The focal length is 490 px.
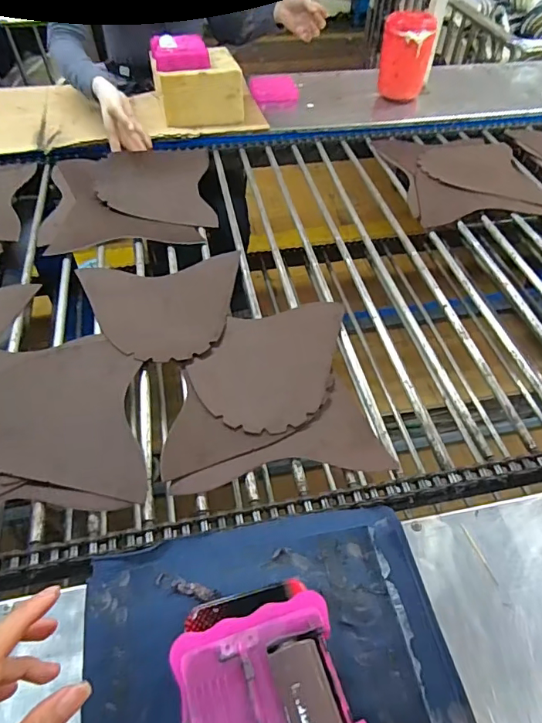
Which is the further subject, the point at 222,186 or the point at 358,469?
the point at 222,186

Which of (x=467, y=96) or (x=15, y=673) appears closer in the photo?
(x=15, y=673)

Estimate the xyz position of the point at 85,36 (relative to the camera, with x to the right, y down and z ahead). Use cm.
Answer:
(-40.2, -70.4, 105.5)

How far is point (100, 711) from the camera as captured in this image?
38.8cm

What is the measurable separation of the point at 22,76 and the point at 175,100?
2.520ft

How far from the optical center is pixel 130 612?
1.434ft

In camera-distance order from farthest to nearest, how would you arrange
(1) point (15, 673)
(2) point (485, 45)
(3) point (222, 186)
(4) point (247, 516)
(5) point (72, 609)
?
1. (2) point (485, 45)
2. (3) point (222, 186)
3. (4) point (247, 516)
4. (5) point (72, 609)
5. (1) point (15, 673)

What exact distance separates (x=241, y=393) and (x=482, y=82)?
1110 millimetres

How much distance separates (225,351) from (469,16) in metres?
1.511

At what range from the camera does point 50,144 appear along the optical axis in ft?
3.224

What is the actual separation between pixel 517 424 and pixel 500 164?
2.107 feet

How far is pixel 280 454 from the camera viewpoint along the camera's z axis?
1.876 ft

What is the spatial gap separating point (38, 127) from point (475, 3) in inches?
53.22

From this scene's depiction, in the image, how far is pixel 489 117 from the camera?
117.3 cm

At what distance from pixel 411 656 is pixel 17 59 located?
173.6 cm

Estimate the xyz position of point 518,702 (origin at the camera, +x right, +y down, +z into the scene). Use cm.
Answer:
(20.9, 28.8, 41.1)

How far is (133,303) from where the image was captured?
0.729 metres

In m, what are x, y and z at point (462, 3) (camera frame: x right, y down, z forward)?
(0.599, -1.117, 1.518)

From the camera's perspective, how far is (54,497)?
0.533 meters

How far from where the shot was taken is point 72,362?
0.643 metres

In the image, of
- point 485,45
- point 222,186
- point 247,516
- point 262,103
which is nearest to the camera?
point 247,516

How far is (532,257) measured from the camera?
81.7 centimetres

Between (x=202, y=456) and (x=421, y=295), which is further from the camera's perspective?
(x=421, y=295)
